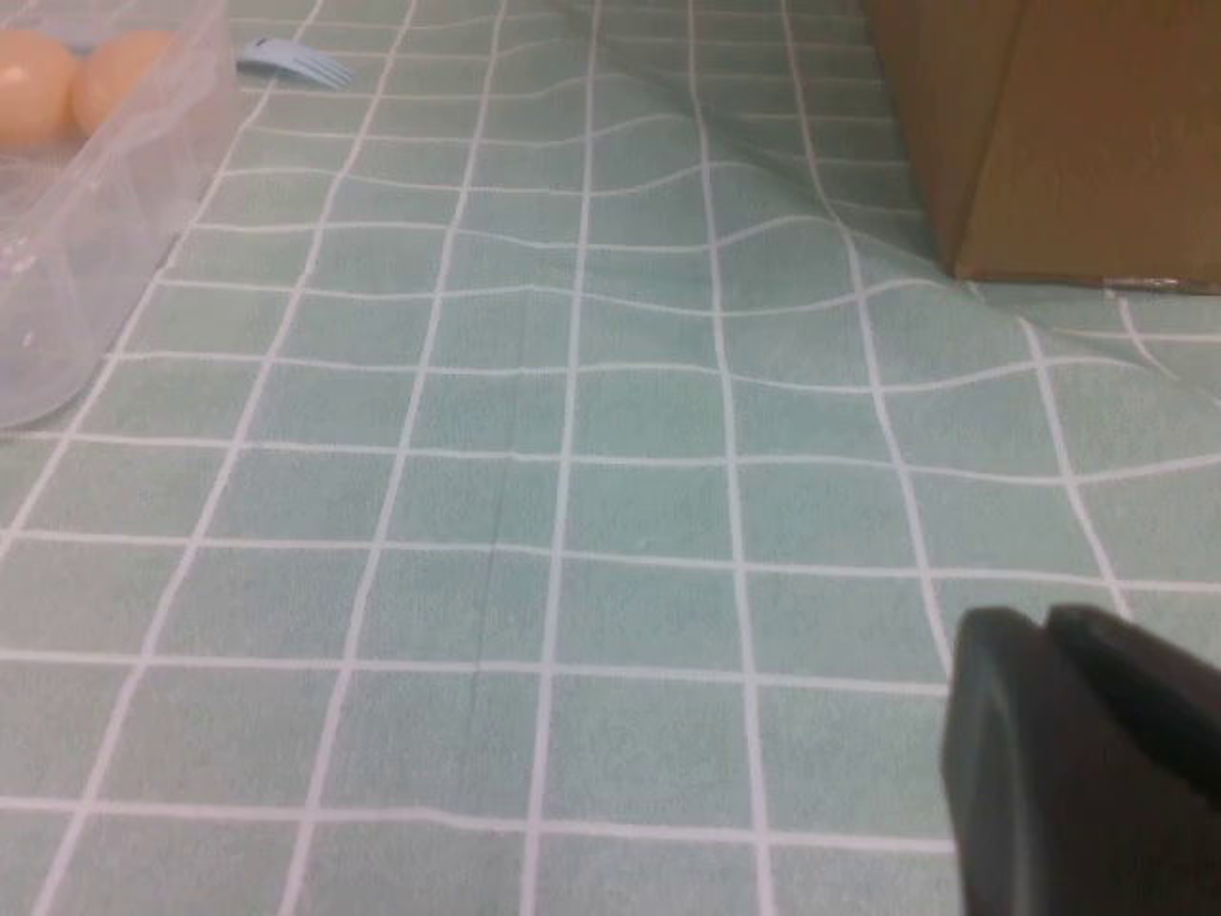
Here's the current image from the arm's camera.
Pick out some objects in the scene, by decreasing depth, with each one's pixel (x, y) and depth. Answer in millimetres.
light blue fork: [285, 54], 519 mm
orange egg: [107, 77], 430 mm
brown cardboard box: [1069, 140], 367 mm
clear plastic container: [86, 228], 332 mm

